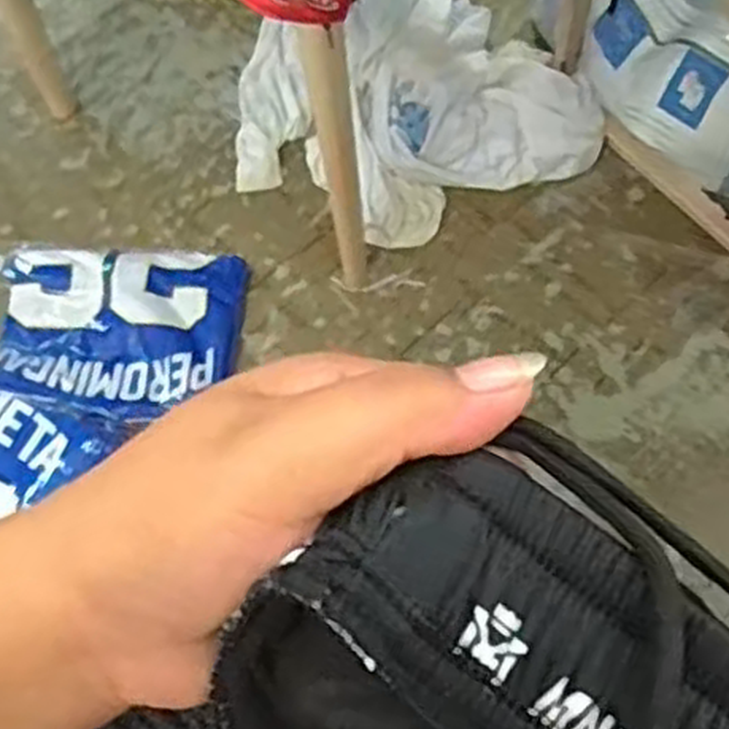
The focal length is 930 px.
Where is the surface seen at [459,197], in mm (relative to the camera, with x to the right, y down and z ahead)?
(111, -193, 1076)

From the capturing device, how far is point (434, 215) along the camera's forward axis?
1.061m

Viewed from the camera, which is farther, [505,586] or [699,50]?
[699,50]

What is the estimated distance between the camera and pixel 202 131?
1.135 m

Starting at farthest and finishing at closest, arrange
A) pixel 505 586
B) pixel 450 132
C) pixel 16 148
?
1. pixel 16 148
2. pixel 450 132
3. pixel 505 586

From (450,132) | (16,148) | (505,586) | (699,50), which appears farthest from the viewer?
(16,148)

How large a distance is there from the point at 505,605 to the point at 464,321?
84.8 cm

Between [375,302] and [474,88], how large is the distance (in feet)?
0.894

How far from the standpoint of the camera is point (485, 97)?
41.69 inches

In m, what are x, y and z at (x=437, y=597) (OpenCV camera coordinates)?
(0.015, 0.047, 0.184)

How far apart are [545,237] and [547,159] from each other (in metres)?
0.088

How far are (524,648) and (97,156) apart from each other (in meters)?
1.059

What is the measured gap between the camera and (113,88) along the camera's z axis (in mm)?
1147

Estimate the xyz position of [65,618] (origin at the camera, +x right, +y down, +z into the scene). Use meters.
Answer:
(-0.064, 0.055, 0.207)

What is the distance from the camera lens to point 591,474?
0.646 feet

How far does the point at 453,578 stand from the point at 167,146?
102.9 cm

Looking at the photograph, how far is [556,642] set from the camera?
0.589 ft

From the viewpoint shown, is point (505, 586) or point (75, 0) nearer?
point (505, 586)

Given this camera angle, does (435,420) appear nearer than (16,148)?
Yes

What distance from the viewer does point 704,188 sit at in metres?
1.035

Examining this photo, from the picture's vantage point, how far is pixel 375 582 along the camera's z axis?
0.604ft

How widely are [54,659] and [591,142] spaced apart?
3.160ft

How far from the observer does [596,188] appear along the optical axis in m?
1.066
